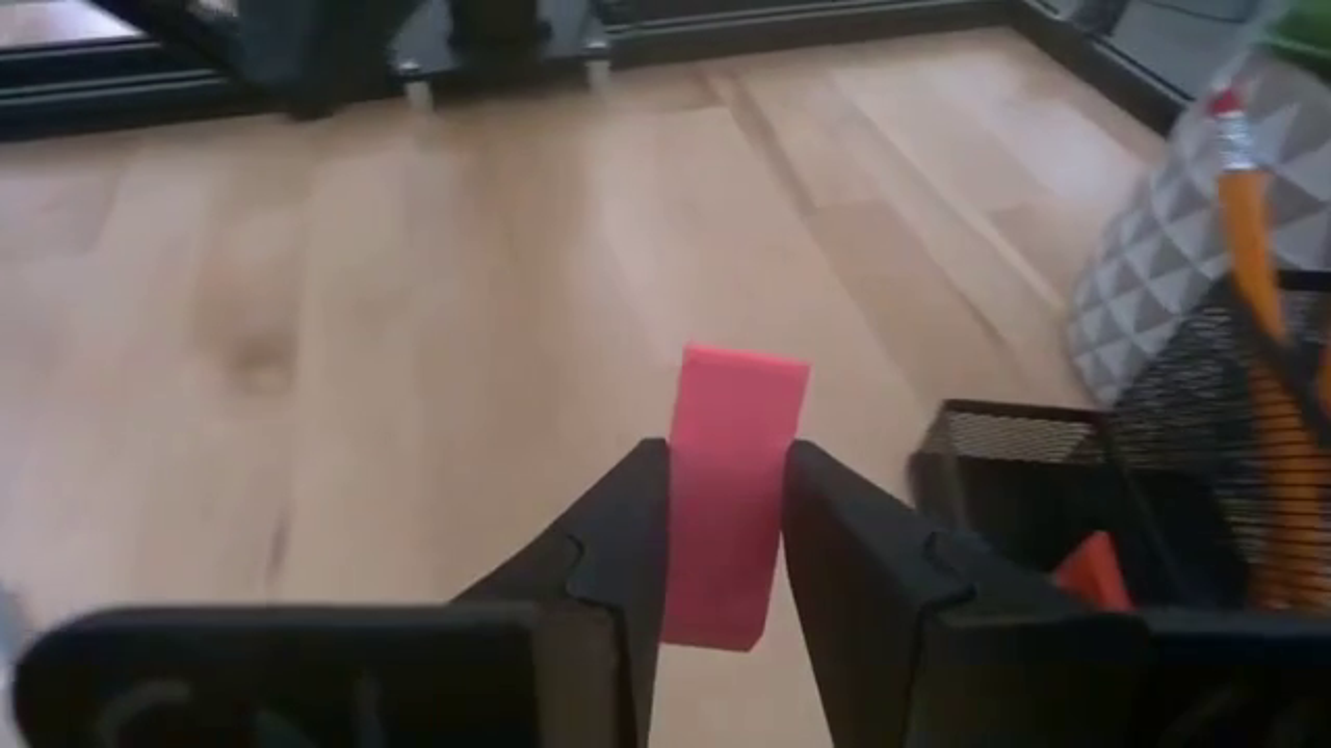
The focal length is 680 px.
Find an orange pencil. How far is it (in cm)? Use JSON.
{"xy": [1286, 580], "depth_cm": 16.3}
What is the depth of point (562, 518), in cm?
7.6
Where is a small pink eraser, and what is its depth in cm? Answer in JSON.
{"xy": [741, 387], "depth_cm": 10.7}
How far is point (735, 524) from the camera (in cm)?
10.8
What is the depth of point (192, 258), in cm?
30.9
